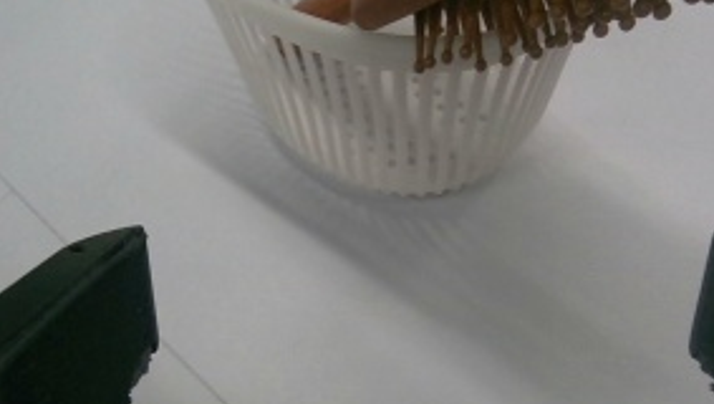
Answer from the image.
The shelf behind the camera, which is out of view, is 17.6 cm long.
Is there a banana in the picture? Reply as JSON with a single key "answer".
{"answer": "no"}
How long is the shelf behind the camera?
The shelf behind the camera is 17.6 cm long.
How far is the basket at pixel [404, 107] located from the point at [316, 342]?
Approximately 0.091 m
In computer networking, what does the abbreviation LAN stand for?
Local area network
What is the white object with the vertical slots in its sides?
It is a plastic basket.
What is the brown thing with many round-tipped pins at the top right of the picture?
A wooden hairbrush
